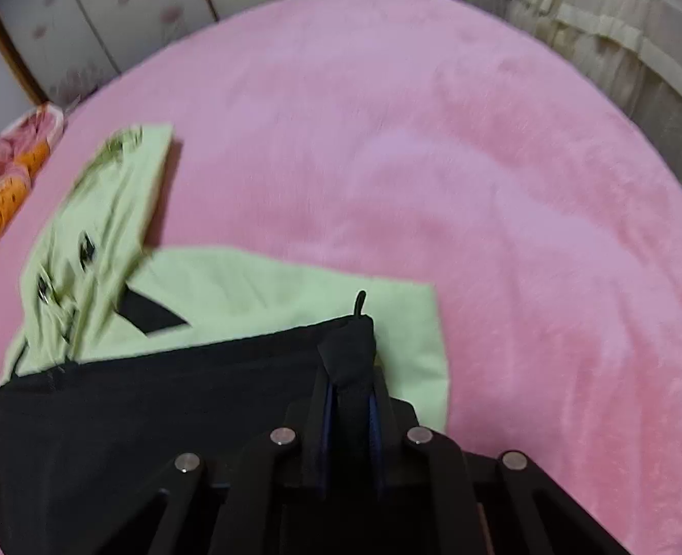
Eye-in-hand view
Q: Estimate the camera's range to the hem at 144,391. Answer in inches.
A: 6.0 inches
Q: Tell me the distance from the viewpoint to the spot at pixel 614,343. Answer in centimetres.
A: 11.9 centimetres
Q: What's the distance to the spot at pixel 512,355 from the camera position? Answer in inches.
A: 5.3 inches
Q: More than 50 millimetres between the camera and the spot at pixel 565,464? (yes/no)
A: Yes
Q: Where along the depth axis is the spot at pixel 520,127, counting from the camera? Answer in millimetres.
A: 216 millimetres
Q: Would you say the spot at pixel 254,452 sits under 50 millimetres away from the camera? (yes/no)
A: No
